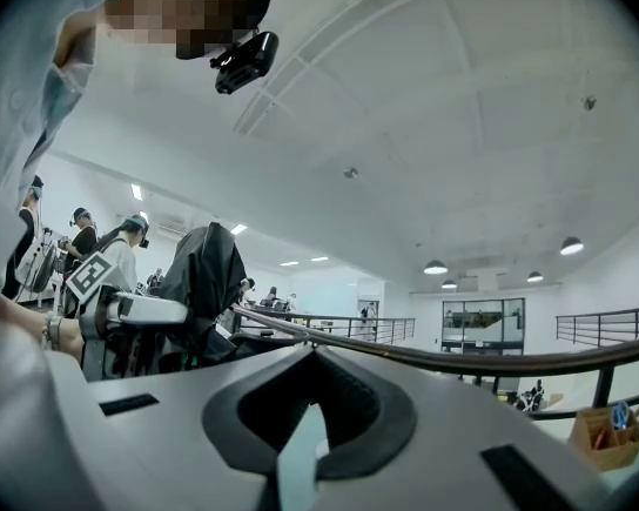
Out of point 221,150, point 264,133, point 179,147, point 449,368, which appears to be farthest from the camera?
point 264,133

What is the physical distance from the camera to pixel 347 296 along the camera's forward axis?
17.905 feet

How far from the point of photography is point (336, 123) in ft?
7.114

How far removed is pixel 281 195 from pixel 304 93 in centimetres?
148.6

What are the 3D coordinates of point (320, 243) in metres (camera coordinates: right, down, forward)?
(0.011, -0.214, 3.209)

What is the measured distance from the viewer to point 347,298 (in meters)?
5.438

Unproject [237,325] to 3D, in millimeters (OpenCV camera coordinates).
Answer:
(-1007, 869, 1978)

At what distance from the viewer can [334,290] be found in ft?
18.587

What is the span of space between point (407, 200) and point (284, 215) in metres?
2.582

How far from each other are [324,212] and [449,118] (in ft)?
8.161

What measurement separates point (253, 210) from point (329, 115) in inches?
67.15

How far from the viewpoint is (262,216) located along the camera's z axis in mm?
2498

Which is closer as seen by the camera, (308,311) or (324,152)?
(324,152)

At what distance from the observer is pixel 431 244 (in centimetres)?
485.6

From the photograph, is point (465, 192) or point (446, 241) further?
point (446, 241)

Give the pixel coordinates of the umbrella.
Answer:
(204, 280)

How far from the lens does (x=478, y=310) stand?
5.182m

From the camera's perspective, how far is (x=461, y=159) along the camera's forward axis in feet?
7.367
